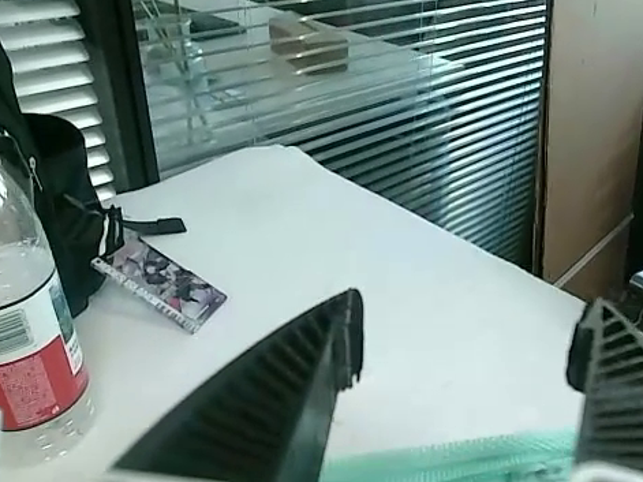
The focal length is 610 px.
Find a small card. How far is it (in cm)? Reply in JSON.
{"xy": [164, 277], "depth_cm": 49.0}
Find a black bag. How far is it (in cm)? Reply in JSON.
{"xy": [34, 183], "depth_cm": 40.1}
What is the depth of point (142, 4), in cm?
62.8
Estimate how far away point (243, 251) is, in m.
0.575
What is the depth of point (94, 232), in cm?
45.9
